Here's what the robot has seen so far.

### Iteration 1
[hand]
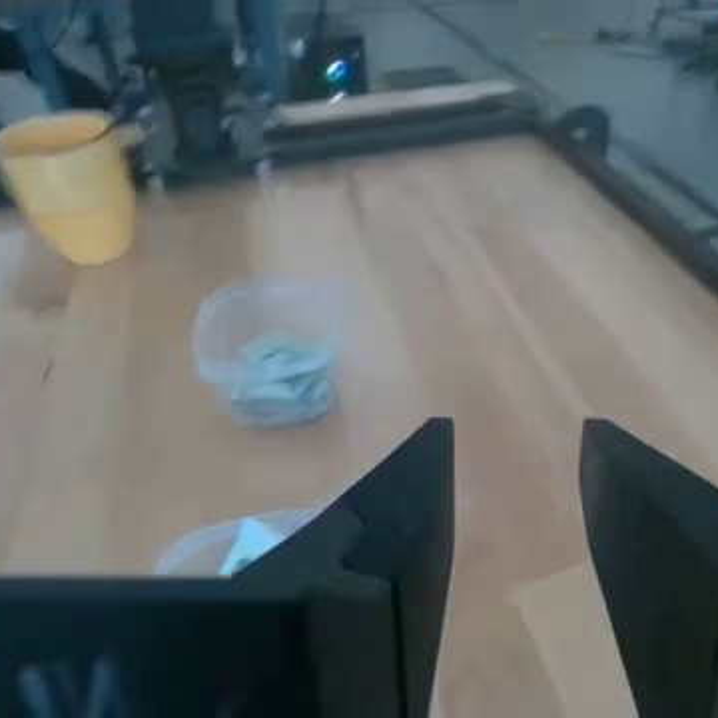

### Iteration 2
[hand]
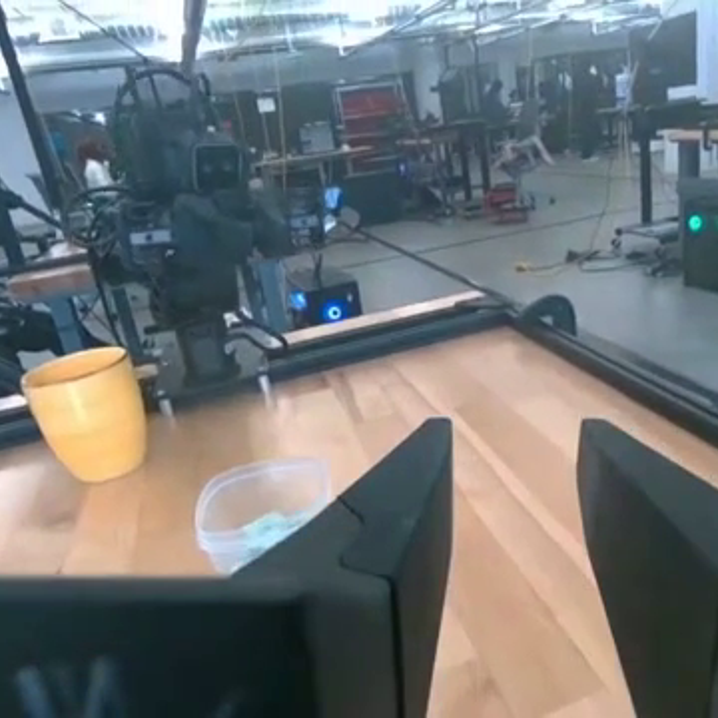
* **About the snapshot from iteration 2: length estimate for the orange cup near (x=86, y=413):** 12.4 cm
